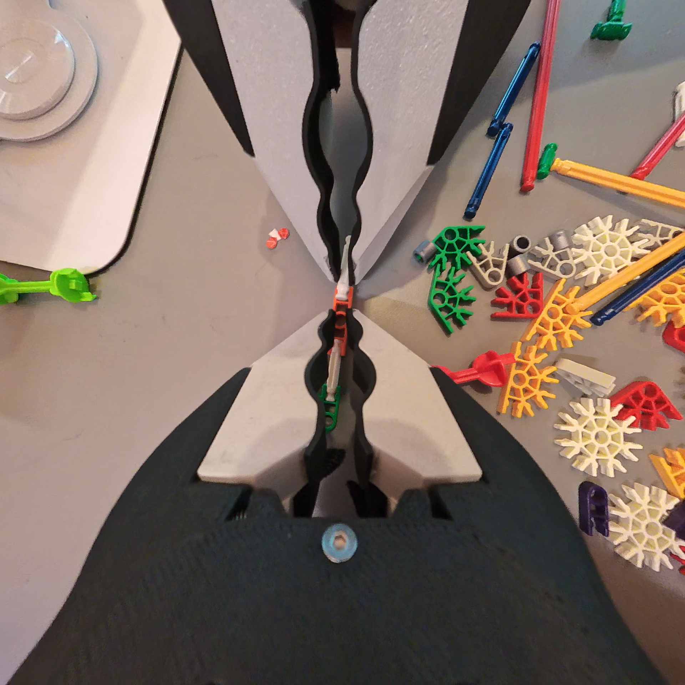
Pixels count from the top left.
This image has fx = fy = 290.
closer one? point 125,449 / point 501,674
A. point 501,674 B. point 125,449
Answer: A
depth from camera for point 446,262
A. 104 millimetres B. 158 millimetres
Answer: B
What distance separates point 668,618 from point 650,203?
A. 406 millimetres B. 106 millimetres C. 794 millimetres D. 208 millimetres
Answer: D
